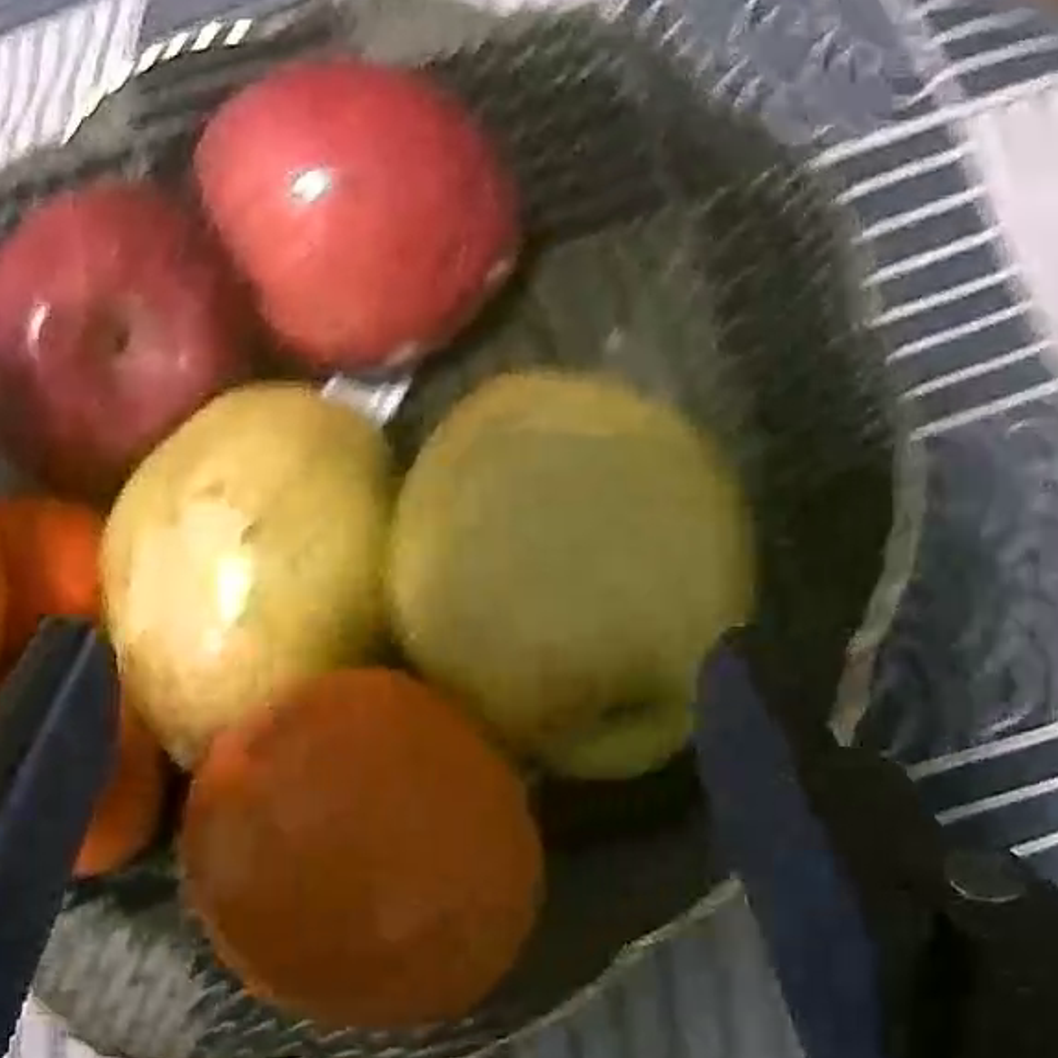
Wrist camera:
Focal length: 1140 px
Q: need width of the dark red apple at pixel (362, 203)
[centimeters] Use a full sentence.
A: The true width of the dark red apple at pixel (362, 203) is 6.1 centimeters.
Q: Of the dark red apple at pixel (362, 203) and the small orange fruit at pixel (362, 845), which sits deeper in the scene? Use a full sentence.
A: Checking the dark red apple at pixel (362, 203) against the small orange fruit at pixel (362, 845), the farther from the camera turns out to be the dark red apple.
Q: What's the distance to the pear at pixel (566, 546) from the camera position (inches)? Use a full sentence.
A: Looking through the camera, the pear at pixel (566, 546) is about 7.4 inches away.
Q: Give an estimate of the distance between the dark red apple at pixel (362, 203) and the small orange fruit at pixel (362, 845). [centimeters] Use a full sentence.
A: The straight-line distance between the dark red apple at pixel (362, 203) and the small orange fruit at pixel (362, 845) is 12.9 centimeters.
